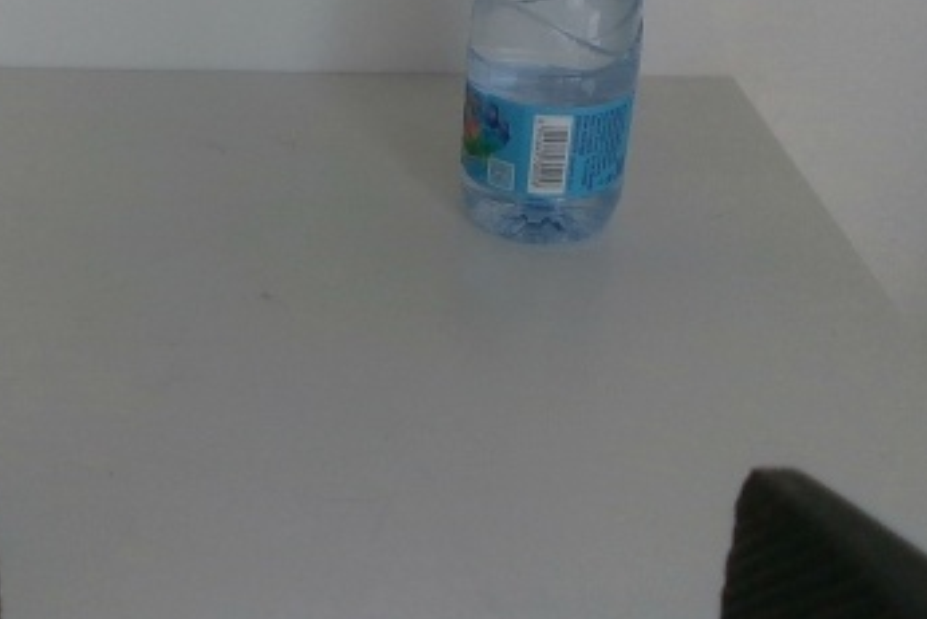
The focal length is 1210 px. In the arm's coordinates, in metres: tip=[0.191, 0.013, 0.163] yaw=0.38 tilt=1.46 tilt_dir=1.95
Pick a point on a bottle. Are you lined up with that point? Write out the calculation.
Bottle: pixel (555, 14)
Where the gripper would land if it went straight down: below the image
Offset right in the image ≈ 0.086 m
Offset up in the image ≈ 0.336 m
Image right, in the arm's axes = (cos(yaw), sin(yaw)) = (cos(0.38), sin(0.38)) = (0.929, 0.371)
Image up, in the arm's axes = (-sin(yaw), cos(yaw)) = (-0.371, 0.929)
Move = offset right · image right + offset up · image up = 0.086 · (0.929, 0.371) + 0.336 · (-0.371, 0.929) = (-0.045, 0.344) m
Target = tip + move = (0.191, 0.013) + (-0.045, 0.344) = (0.146, 0.357) m
Length of the move = √((-0.045)² + 0.344²) = 0.347 m
Lined up (within 0.02 m)? 0.347 ≥ 0.02, so no
